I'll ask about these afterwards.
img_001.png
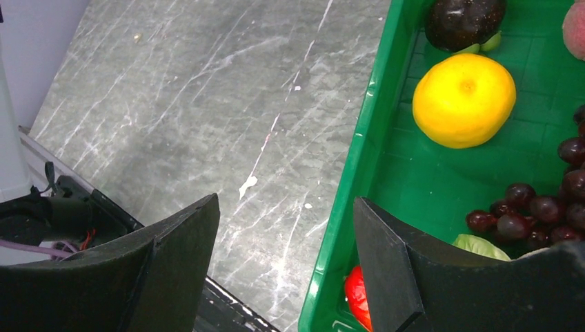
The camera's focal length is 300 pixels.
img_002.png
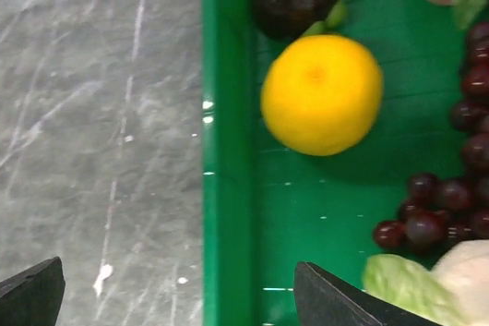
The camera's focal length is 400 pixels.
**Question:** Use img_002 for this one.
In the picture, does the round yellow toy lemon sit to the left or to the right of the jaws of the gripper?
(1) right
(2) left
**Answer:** (1) right

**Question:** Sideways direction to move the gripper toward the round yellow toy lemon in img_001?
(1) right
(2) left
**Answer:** (1) right

